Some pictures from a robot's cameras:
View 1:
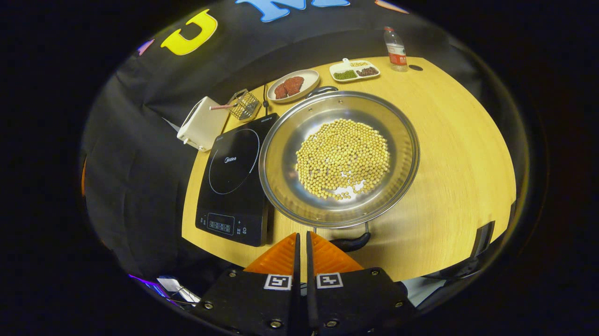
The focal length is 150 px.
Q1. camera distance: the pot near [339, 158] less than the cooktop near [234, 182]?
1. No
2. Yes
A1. 2

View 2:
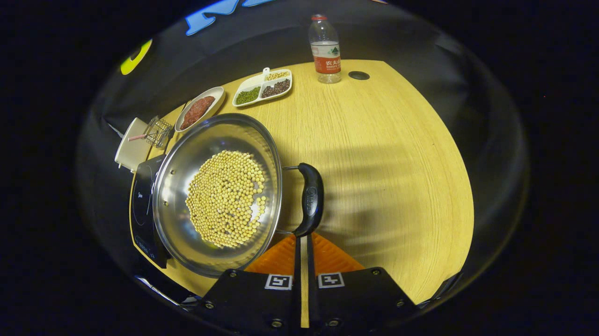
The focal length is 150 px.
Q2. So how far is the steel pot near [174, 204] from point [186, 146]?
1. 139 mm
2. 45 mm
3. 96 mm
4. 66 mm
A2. 1

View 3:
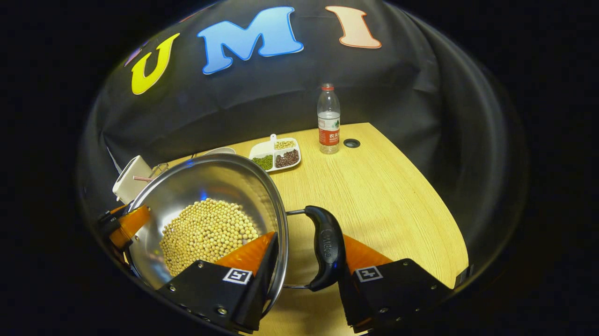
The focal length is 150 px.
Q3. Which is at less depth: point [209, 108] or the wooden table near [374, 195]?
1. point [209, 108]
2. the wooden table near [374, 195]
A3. 2

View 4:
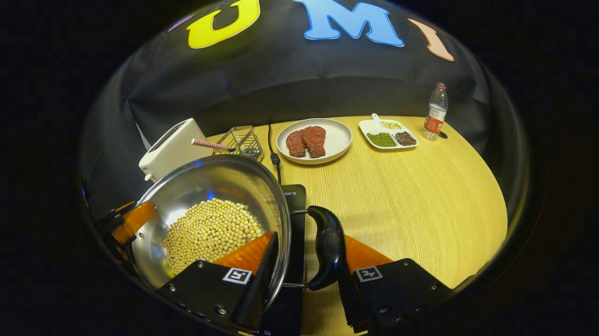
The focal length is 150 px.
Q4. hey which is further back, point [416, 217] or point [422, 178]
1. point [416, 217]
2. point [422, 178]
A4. 2

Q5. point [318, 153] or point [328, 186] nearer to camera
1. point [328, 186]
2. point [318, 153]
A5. 1

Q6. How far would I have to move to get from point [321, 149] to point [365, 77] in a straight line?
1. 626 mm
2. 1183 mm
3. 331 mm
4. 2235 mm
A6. 3

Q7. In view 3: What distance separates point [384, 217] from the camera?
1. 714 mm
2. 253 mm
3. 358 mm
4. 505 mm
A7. 2

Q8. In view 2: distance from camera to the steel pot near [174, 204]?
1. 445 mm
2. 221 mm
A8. 2

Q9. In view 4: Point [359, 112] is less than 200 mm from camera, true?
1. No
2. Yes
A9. 1

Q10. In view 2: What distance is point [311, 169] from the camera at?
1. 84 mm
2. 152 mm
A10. 2

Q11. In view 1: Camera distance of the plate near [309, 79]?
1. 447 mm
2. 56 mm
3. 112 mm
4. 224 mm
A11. 1

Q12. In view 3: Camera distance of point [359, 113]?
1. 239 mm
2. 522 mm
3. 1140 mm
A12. 2

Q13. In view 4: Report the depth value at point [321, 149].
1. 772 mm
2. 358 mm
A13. 2

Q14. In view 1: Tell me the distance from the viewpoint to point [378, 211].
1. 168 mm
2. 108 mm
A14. 1

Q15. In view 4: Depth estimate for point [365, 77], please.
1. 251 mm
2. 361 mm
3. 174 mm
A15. 2

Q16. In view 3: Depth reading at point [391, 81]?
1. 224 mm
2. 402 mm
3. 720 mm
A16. 2

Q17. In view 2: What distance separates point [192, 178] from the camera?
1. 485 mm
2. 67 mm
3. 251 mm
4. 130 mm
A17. 3

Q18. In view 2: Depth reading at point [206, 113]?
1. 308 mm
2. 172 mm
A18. 1

